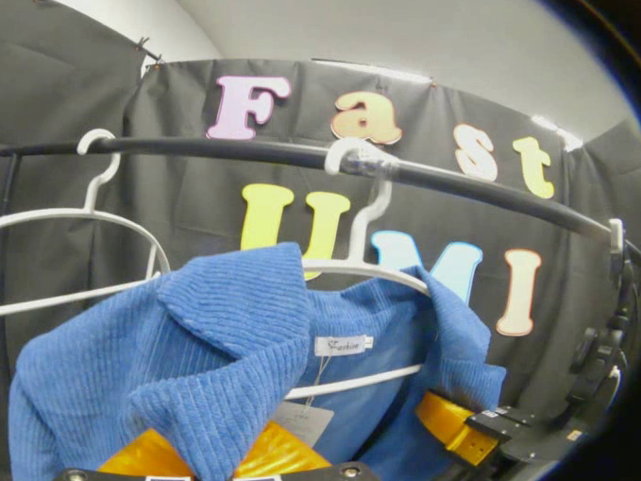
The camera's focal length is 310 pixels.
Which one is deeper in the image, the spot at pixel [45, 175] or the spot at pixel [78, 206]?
The spot at pixel [78, 206]
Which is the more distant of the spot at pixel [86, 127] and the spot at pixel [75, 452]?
The spot at pixel [86, 127]
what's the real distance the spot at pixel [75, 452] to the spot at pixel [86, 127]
112.5 cm
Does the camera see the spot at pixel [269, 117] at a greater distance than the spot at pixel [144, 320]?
Yes
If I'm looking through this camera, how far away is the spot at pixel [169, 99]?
94.7 cm
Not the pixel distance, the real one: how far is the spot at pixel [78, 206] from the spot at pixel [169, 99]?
59.1 cm
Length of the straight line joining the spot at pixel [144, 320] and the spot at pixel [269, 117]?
99.8 cm
